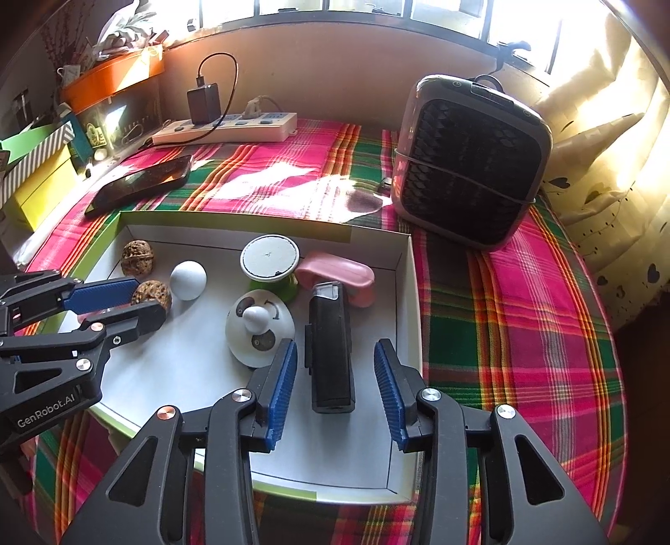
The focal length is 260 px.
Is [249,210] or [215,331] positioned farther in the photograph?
[249,210]

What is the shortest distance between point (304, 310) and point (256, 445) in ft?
0.325

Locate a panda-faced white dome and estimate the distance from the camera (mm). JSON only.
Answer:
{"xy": [260, 331], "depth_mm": 125}

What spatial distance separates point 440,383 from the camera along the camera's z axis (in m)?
0.135

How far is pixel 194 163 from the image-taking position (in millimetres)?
281

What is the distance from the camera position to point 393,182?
202 mm

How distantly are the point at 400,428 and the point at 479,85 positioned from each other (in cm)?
20.6

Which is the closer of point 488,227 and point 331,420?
point 331,420

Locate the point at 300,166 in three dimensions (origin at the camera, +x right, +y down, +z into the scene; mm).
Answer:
(-38, -132, 275)

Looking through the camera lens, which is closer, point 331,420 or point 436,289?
point 331,420

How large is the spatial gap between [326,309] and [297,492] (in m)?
0.088

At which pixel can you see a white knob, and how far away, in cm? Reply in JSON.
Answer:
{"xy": [189, 280], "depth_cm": 14.3}

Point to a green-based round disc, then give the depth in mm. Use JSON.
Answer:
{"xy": [270, 257], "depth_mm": 141}

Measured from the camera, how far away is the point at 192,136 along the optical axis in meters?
0.316

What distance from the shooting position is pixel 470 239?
188mm

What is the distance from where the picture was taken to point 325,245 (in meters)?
0.170

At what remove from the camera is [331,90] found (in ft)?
1.228

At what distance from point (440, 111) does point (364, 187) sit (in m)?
0.124

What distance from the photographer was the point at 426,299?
17.1 centimetres

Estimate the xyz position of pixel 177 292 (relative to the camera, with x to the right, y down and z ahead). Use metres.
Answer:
(-0.100, 0.007, 0.144)
